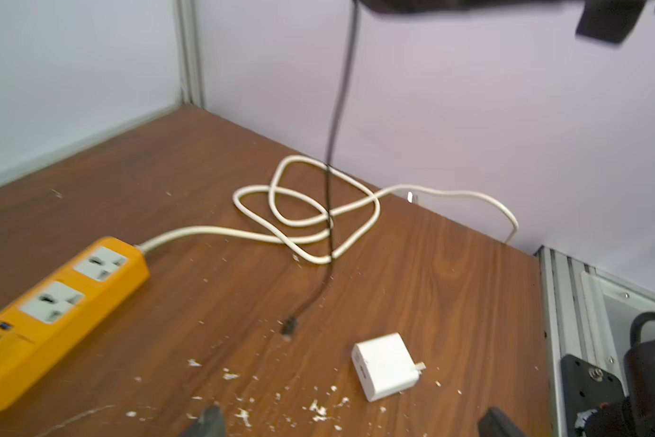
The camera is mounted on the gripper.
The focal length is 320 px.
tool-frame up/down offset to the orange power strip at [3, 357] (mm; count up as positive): -104
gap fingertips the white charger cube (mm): 236
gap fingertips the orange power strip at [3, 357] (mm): 314
